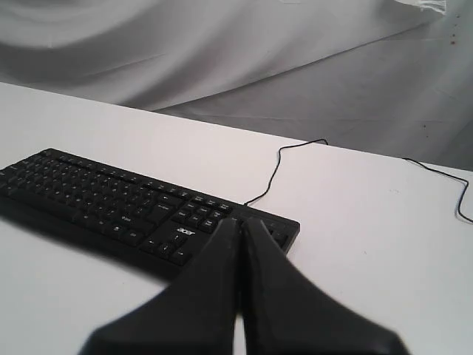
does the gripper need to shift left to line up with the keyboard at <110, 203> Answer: yep
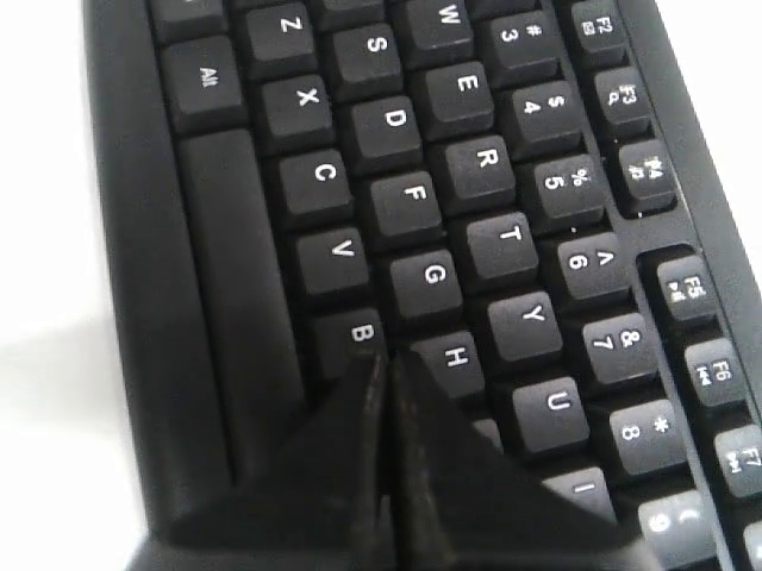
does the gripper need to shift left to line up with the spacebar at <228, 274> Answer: yep
